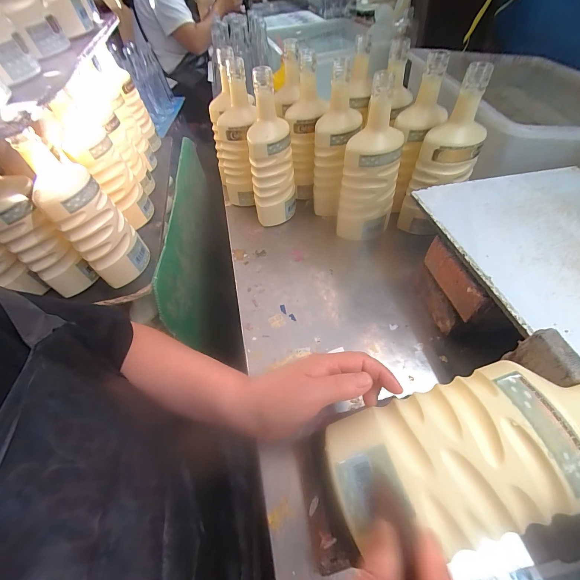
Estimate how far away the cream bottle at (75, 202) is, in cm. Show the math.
Endpoints: (23, 139), (137, 277)
Physical size ≈ 26.1 cm
Size in the image = √((137 − 23)² + (277 − 139)²) = 179 px
Focal length ≈ 290 px
Depth = focal length × physical size ÷ size in the image = 290 × 26.1 ÷ 179 = 42.3 cm
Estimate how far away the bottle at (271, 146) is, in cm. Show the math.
Endpoints: (260, 66), (276, 226)
Physical size ≈ 28.8 cm
Size in the image = √((276 − 260)² + (226 − 66)²) = 161 px
Depth = focal length × physical size ÷ size in the image = 290 × 28.8 ÷ 161 = 51.9 cm
